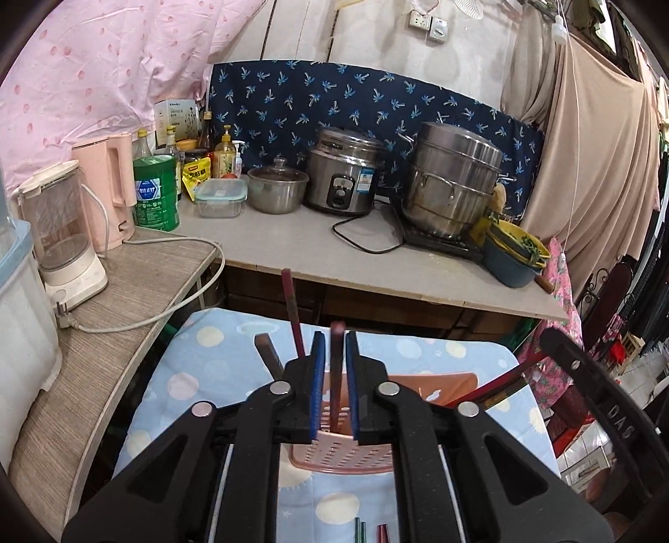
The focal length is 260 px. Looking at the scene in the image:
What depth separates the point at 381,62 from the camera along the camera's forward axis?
0.797m

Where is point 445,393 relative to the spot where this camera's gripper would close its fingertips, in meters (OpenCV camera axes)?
(0.124, 0.105, 0.119)

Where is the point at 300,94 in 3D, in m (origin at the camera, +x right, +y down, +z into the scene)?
(-0.136, -0.678, 0.813)

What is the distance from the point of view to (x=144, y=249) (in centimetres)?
43.2

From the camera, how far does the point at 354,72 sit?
0.747 metres

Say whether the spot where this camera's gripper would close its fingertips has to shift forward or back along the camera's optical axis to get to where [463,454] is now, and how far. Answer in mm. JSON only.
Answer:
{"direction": "back", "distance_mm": 83}

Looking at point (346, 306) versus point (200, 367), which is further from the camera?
point (346, 306)

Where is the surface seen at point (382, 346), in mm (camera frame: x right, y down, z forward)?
(84, 137, 443)

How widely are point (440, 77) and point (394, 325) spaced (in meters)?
1.040

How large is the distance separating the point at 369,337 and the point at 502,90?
125.4cm

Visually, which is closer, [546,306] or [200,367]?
[200,367]

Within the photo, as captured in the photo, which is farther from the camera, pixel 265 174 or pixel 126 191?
pixel 265 174

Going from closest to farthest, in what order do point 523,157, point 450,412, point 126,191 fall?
point 450,412, point 126,191, point 523,157

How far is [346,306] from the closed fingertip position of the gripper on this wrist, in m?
0.565

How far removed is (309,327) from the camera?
0.450 meters

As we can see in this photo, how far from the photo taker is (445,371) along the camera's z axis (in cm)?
41.0

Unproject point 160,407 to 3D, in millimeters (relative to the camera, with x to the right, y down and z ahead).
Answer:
(-242, 189, 255)

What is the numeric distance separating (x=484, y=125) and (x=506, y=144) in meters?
0.126

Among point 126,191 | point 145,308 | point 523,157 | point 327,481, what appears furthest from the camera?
point 523,157

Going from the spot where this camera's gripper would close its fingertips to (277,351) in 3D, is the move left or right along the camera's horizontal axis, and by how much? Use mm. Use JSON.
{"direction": "left", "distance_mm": 93}

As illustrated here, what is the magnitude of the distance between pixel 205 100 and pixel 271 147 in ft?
1.267

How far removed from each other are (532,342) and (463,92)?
1.087 meters

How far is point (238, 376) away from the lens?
339mm

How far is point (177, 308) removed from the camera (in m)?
0.329

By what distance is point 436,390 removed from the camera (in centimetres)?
24.6

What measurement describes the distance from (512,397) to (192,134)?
4.212 ft

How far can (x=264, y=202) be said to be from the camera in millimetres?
719
